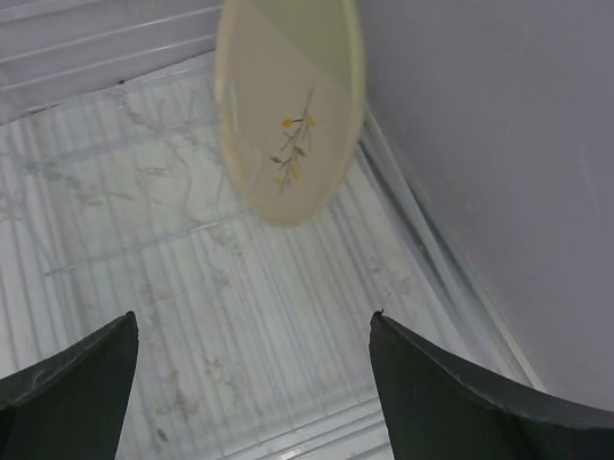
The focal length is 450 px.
**Question:** A card covers exactly one half of the image, right or left. Which half must it be if the part of the dish rack @ (67, 218) is hidden?
**Answer:** left

**Question:** Which way should the dish rack @ (67, 218) slide to get farther from the centre of the photo, right or left?
**Answer:** left

